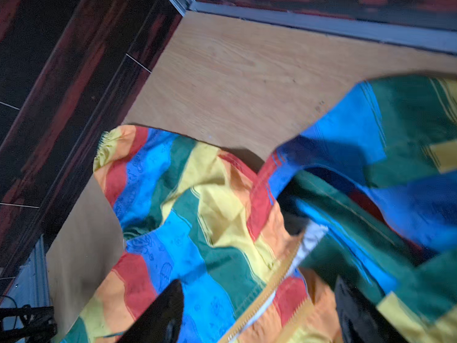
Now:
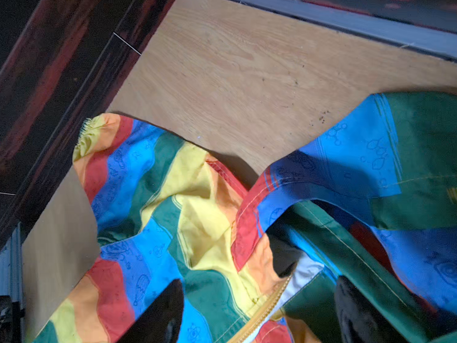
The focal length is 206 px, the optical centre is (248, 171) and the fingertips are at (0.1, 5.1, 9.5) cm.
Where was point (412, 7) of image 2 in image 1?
[387, 9]
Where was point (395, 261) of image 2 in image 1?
[386, 213]
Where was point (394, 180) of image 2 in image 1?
[380, 148]
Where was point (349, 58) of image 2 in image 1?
[337, 56]
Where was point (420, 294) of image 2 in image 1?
[408, 236]
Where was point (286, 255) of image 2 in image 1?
[295, 224]
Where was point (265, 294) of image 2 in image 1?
[279, 259]
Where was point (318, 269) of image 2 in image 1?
[323, 232]
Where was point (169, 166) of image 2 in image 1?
[184, 165]
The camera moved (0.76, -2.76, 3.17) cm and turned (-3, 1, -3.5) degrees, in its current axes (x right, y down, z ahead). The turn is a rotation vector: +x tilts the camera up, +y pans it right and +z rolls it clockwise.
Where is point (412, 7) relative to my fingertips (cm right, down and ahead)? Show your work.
Match in image 1: (387, 9)
Lens distortion: small, but non-square pixels can throw off triangulation
Estimated depth ≈ 19.1 cm
Right of the camera ≈ 15.3 cm
Down from the camera ≈ -14.2 cm
From the fingertips = (right, down, depth) - fingertips = (15.3, -14.2, 19.1) - (0.1, 5.1, 9.5) = (15.2, -19.3, 9.6) cm
If I closed now, would that point be between the fingertips? no
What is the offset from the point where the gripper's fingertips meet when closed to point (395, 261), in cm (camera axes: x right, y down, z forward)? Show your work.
Match in image 1: (386, 213)
Lens distortion: small
Without the rotation = (386, 213) rotated by (3, -1, 3.5) degrees = (377, 209)
Disparity in y = 209 - 261 = -52 px
Pixels from centre = 209 - 171 = 38 px
Depth = (focal length × move down - pixels from centre × move ahead) / disparity = (206 × (-2.76) - 38 × 3.17) / (-52) = (-568.56 - 120.46) / (-52) = -689.02 / (-52) = 13.3 cm
Right of the camera ≈ 9.5 cm
Down from the camera ≈ 5.4 cm
From the fingertips = (right, down, depth) - fingertips = (9.5, 5.4, 13.3) - (0.1, 5.1, 9.5) = (9.4, 0.3, 3.8) cm
If I closed now, would that point be between the fingertips? no
